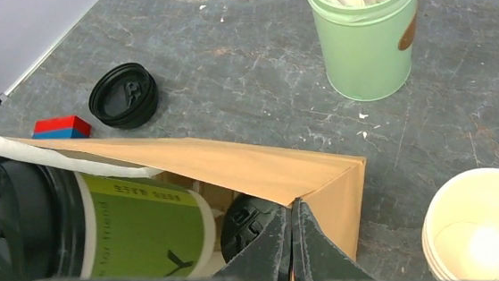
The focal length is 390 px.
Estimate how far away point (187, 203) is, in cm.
23.5
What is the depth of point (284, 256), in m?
0.093
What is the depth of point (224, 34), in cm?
56.3
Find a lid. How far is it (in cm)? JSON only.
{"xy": [124, 97], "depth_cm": 52.9}
